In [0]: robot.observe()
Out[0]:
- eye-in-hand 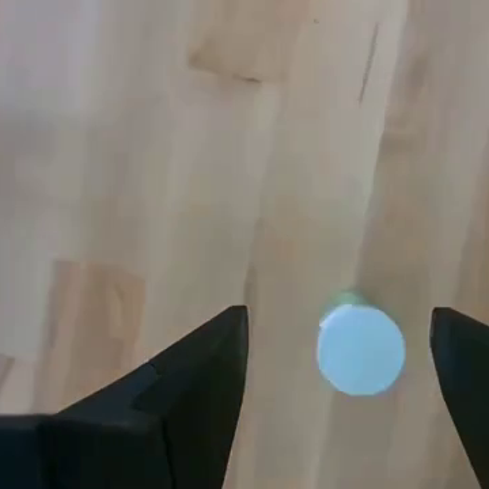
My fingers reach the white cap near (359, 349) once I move 0.007 m to the right, 0.017 m down and 0.016 m forward.
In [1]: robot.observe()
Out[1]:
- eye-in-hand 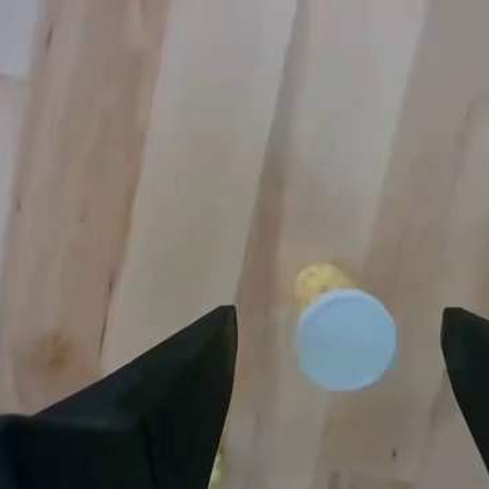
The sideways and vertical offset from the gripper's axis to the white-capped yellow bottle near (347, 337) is 0.002 m to the right and 0.005 m down.
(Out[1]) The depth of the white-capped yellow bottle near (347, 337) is 0.114 m.
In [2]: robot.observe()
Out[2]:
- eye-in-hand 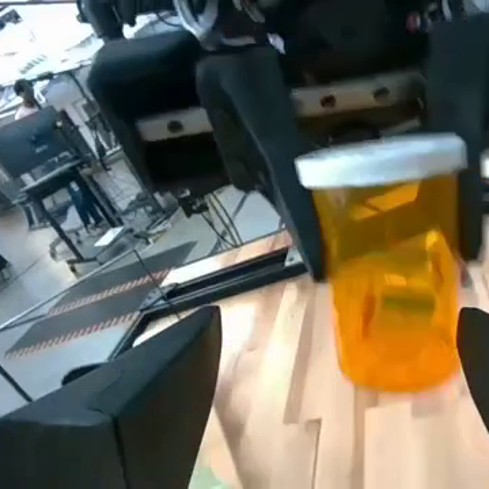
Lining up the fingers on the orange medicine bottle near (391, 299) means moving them 0.014 m to the right and 0.003 m up.
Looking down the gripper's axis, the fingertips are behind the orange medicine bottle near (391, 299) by 0.008 m.
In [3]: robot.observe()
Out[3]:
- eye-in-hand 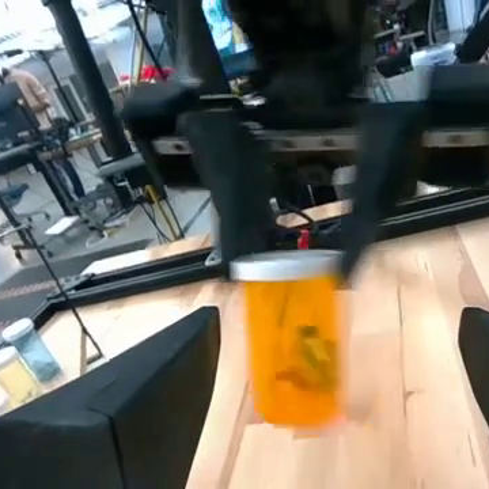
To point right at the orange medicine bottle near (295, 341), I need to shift 0.013 m to the left and 0.041 m down.
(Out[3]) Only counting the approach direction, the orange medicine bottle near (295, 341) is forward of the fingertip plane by 0.058 m.
